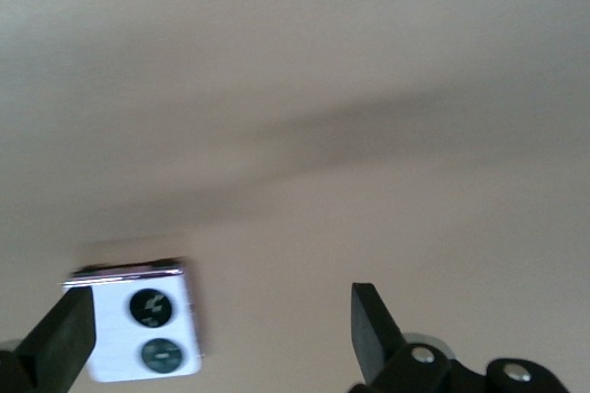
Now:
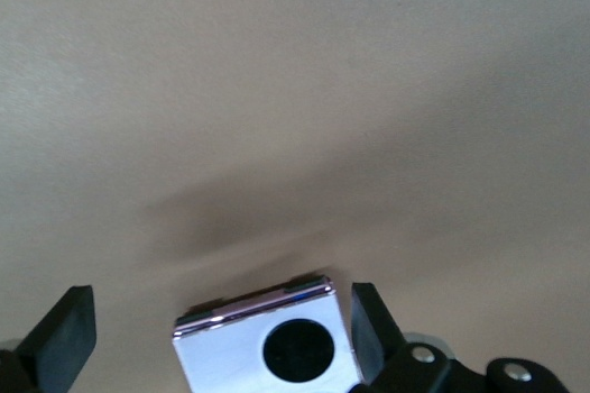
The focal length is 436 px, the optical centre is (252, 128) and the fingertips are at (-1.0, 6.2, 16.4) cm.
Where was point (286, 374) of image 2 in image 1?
[142, 321]
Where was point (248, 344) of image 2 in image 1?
[119, 298]
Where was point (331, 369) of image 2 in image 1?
[174, 323]
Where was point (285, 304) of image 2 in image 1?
[145, 277]
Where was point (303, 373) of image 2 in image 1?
[152, 322]
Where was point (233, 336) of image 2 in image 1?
[109, 291]
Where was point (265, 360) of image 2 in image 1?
[128, 310]
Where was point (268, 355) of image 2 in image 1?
[132, 307]
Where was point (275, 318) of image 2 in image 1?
[137, 285]
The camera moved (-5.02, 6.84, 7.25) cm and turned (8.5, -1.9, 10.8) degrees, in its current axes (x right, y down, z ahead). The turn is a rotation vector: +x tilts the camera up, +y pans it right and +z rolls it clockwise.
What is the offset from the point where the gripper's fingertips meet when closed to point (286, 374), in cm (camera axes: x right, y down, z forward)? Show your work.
In image 1: (142, 321)
Lens distortion: small
Without the rotation = (142, 321) rotated by (-8.5, 1.9, -10.8) degrees = (196, 420)
Shift in x = 196 - 286 = -90 px
Pixels from centre = 196 - 252 = -56 px
Depth = (focal length · move right - pixels from centre · move ahead) / shift = (436 · (-5.02) - (-56) · 7.25) / (-90) = (-2188.72 - (-406)) / (-90) = -1782.72 / (-90) = 19.8 cm
Right of the camera = (x - centre x) · depth / focal length = (286 - 252) · 19.8 / 436 = 1.5 cm
Down from the camera = (y - centre y) · depth / focal length = (374 - 128) · 19.8 / 436 = 11.2 cm
From the fingertips = (right, down, depth) - fingertips = (1.5, 11.2, 19.8) - (-1.0, 6.2, 16.4) = (2.5, 5.0, 3.4) cm
If I closed now, would that point be between the fingertips? no
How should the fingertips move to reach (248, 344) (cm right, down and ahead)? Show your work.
In image 1: (119, 298)
Lens distortion: small
Without the rotation = (119, 298) rotated by (-8.5, 1.9, -10.8) degrees = (168, 398)
Shift in x = 168 - 248 = -80 px
Pixels from centre = 168 - 252 = -84 px
Depth = (focal length · move right - pixels from centre · move ahead) / shift = (436 · (-5.02) - (-84) · 7.25) / (-80) = (-2188.72 - (-609)) / (-80) = -1579.72 / (-80) = 19.7 cm
Right of the camera = (x - centre x) · depth / focal length = (248 - 252) · 19.7 / 436 = -0.2 cm
Down from the camera = (y - centre y) · depth / focal length = (344 - 128) · 19.7 / 436 = 9.8 cm
From the fingertips = (right, down, depth) - fingertips = (-0.2, 9.8, 19.7) - (-1.0, 6.2, 16.4) = (0.8, 3.6, 3.3) cm
If I closed now, would that point be between the fingertips? no
